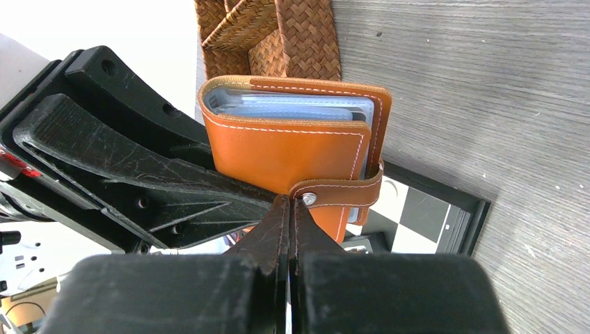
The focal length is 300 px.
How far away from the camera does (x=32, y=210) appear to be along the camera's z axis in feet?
0.518

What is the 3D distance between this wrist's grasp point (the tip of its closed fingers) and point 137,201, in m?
0.078

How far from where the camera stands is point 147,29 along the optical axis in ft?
2.052

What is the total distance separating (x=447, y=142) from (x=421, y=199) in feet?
0.185

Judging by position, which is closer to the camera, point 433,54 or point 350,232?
point 433,54

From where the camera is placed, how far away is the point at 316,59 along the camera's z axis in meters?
0.310

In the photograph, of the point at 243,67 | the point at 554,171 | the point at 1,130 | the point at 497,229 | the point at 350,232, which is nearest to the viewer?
the point at 1,130

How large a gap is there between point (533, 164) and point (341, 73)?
0.655 ft

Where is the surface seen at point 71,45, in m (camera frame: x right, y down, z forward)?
(-0.426, -0.231, 0.562)

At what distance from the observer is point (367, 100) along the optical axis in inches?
4.69

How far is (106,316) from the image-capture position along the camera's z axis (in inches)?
1.20

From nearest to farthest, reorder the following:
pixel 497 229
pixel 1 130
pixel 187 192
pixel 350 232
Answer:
pixel 1 130 < pixel 187 192 < pixel 497 229 < pixel 350 232

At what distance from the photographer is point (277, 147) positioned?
0.129 metres

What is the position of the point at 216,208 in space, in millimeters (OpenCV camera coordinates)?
(-43, 21, 159)

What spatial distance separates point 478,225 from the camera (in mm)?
236

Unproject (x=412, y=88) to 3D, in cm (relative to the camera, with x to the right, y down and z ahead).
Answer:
(10.5, -7.3, 27.3)

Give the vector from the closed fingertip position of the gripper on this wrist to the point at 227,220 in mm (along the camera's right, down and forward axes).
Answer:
(-37, 13, 25)

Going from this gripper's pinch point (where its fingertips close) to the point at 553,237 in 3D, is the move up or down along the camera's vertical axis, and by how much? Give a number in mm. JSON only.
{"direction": "down", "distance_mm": 32}

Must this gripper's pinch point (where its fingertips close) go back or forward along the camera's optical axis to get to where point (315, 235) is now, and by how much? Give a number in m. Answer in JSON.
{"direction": "back", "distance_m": 0.057}

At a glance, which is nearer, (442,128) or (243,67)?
(442,128)

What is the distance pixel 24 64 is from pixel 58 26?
0.558 m

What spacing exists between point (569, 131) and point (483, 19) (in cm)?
9.9

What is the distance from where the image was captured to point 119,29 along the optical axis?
1.956 ft

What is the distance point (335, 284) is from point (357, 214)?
13.9 cm

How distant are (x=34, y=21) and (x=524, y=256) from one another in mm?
764

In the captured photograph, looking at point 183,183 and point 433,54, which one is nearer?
point 183,183

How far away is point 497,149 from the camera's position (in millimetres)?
226
